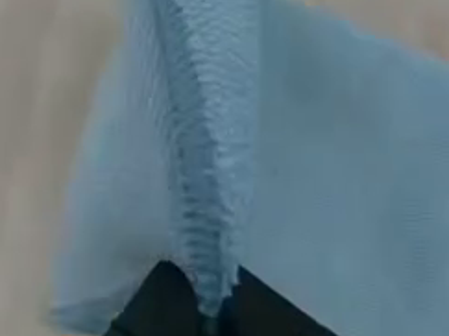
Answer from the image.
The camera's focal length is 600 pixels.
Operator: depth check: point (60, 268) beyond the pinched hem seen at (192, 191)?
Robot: yes
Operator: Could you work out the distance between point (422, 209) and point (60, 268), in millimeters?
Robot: about 156 mm
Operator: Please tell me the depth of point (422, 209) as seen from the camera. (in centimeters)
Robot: about 27.0 cm
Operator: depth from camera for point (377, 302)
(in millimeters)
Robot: about 249 mm
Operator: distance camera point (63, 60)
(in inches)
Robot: about 9.5 in
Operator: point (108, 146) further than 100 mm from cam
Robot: yes
